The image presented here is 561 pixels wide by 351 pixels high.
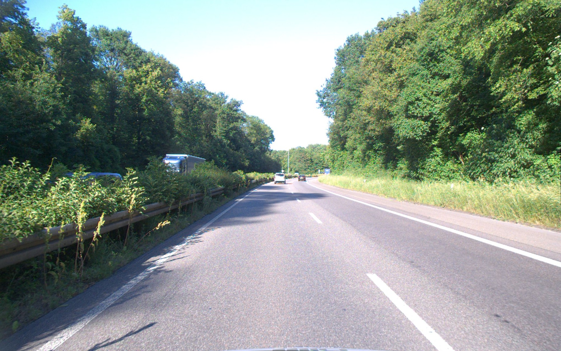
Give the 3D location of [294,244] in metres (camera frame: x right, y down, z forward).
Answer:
(0.21, 1.54, 10.60)

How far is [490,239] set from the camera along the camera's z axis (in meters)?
11.6

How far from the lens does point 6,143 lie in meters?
37.2

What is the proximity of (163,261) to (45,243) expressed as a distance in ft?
8.09

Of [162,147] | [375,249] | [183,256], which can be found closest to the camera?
[183,256]

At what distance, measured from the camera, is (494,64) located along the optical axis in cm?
2115

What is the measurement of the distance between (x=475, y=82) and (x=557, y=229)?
46.7ft

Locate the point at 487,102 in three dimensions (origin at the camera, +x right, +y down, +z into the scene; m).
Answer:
(11.45, -3.80, 26.70)

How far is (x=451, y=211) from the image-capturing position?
21331mm

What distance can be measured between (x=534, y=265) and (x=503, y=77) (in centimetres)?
1340

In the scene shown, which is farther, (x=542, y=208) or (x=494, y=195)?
(x=494, y=195)

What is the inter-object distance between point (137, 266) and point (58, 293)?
1953mm

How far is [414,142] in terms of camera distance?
35817 mm

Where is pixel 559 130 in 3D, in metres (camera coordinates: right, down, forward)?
(11.82, -1.75, 20.30)

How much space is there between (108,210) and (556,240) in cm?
1021

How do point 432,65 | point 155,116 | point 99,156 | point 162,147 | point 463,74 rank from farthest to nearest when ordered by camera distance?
point 162,147
point 155,116
point 99,156
point 432,65
point 463,74

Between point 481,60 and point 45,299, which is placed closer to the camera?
point 45,299

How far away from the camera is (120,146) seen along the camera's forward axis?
225 feet

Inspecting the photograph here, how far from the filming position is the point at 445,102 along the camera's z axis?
28.2 meters

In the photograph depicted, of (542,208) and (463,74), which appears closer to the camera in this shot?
(542,208)

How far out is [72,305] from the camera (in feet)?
18.3

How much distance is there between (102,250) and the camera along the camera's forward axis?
8.03 m

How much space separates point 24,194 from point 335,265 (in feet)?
16.8
